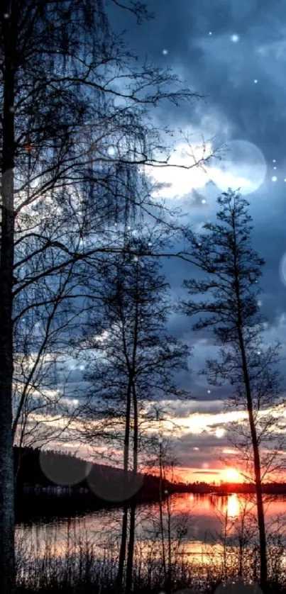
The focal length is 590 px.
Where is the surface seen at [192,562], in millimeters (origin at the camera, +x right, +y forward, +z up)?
(1265, 15008, -6767)

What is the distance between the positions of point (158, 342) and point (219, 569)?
7.18 metres

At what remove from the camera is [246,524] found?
16.8m

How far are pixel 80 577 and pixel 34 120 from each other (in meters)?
9.72

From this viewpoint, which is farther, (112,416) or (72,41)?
(112,416)

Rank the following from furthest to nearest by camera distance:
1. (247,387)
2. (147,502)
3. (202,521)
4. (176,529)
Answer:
(202,521) > (147,502) > (247,387) > (176,529)

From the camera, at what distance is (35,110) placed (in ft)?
21.6

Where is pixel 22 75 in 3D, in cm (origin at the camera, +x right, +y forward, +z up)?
(-140, 683, 257)

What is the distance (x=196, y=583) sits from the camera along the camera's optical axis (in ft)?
43.7

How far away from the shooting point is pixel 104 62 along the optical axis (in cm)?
682

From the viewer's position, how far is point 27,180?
6570 millimetres

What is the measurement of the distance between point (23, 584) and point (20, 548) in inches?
36.4

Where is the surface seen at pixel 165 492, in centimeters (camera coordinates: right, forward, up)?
(51, 1323, -441)

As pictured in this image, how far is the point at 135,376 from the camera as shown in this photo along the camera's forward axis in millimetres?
18812

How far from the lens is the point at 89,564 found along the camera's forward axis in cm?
1243

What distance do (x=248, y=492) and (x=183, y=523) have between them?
10.8 feet

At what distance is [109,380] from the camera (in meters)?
19.0

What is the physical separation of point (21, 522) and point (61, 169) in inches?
2105

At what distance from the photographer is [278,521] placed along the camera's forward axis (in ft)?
51.7

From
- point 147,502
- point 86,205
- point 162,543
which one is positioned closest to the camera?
point 86,205

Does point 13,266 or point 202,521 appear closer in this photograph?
point 13,266

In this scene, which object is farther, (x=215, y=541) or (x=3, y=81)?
(x=215, y=541)

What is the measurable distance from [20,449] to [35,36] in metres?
6.89
